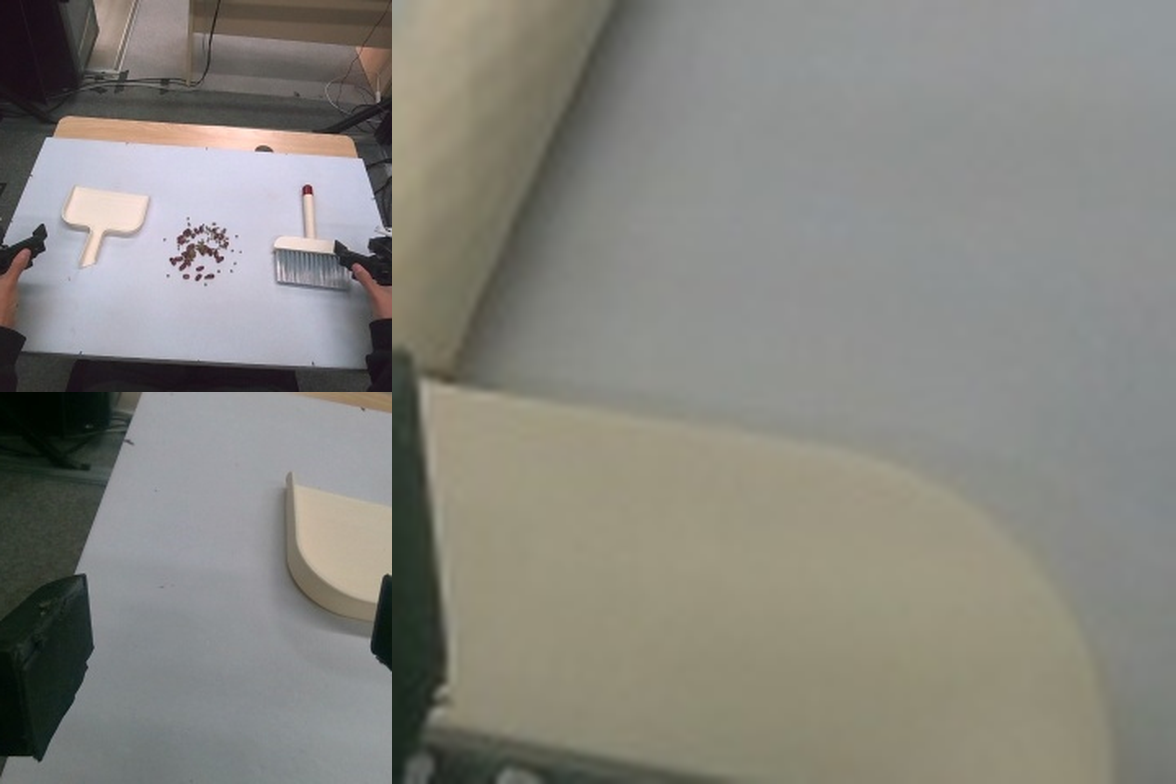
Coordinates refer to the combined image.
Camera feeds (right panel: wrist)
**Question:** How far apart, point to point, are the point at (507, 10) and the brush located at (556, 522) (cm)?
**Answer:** roughly 6.8 cm

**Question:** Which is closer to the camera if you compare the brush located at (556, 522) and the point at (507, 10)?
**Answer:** The brush located at (556, 522), it seems.

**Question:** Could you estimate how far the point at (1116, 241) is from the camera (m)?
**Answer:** It's roughly 0.166 m from the lens.

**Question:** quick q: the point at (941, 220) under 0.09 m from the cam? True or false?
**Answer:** False

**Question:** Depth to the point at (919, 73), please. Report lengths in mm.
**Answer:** 183 mm.

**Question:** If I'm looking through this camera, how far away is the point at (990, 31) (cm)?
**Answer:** 18.4 cm or so.

